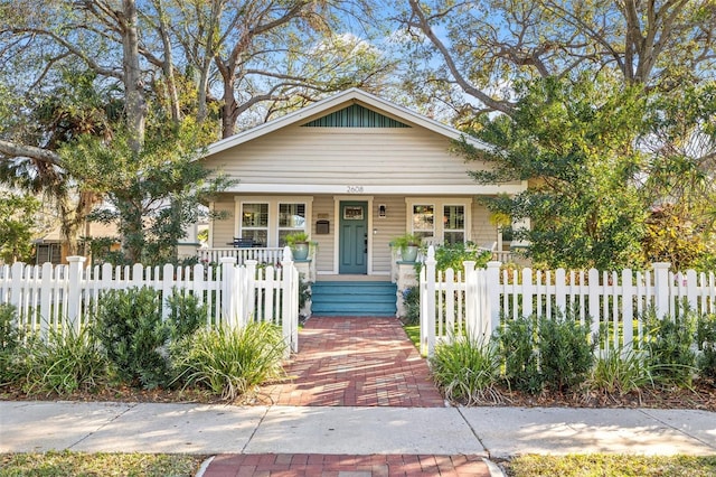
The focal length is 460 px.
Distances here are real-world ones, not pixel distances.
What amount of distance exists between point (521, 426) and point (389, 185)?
31.0 feet

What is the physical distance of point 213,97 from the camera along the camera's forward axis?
2167cm

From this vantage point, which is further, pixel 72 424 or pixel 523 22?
pixel 523 22

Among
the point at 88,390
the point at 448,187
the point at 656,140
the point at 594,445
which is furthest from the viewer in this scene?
the point at 448,187

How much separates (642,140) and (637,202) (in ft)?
4.42

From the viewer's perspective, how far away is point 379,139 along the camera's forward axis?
13.5 m

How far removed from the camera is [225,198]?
14.3m

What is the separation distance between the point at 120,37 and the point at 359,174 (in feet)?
36.0

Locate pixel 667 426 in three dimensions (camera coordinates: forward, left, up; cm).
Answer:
(443, -296, -179)

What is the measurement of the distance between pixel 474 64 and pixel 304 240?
12281 mm

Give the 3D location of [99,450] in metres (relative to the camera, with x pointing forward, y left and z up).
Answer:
(3.81, 2.13, -1.74)

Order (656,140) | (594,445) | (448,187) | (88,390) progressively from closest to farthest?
1. (594,445)
2. (88,390)
3. (656,140)
4. (448,187)

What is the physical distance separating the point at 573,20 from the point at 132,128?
16120mm

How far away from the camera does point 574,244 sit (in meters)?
7.35

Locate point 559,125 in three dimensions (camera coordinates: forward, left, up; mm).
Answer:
(7828, -3414, 1901)

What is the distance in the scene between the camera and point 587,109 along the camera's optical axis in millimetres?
7871

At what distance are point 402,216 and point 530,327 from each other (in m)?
9.52

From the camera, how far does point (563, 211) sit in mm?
7484

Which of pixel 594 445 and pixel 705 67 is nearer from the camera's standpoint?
pixel 594 445

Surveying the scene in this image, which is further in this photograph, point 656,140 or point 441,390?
point 656,140

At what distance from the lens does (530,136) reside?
832cm

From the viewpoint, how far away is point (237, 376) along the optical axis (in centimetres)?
521

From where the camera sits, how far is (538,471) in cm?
347
